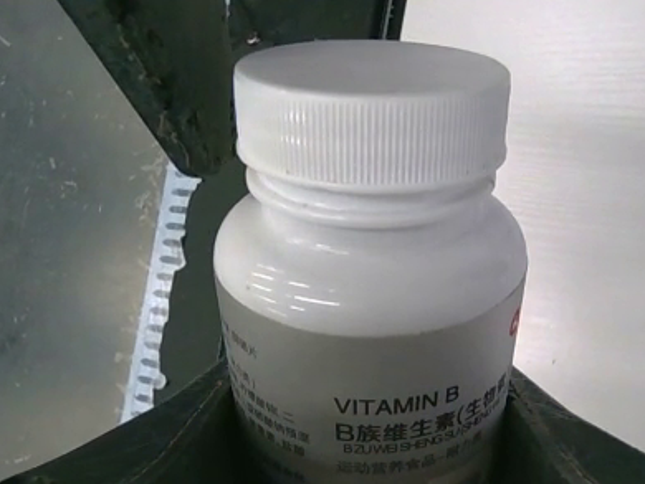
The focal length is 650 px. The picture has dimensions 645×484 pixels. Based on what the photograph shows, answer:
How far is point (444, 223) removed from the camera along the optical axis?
0.087m

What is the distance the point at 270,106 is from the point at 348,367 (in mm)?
36

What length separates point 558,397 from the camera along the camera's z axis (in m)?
0.295

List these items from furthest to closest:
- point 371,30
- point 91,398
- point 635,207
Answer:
point 91,398 > point 371,30 > point 635,207

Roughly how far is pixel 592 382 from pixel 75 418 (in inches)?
12.86

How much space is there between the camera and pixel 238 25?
1.384 feet

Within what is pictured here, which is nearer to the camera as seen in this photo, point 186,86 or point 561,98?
point 186,86

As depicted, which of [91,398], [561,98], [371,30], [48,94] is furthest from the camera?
[48,94]

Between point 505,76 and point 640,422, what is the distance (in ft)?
0.808

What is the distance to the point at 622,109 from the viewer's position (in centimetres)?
30.6

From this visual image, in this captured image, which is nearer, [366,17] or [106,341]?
[366,17]

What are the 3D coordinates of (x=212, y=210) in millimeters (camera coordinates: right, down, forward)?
(-66, -18, 408)

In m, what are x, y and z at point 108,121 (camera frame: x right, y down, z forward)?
(-0.145, -0.081, 0.464)

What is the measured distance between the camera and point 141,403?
40.9 cm

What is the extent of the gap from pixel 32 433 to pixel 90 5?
0.432 m

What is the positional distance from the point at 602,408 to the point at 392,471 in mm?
227

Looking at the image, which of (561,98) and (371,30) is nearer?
(561,98)

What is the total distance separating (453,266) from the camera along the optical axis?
0.287ft

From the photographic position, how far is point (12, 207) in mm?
495

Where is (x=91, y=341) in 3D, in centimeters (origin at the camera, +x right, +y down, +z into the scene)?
(-15.1, 6.6, 43.7)

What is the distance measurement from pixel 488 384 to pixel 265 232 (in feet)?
0.137

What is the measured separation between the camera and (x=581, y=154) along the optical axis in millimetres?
311

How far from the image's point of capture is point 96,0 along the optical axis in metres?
0.084
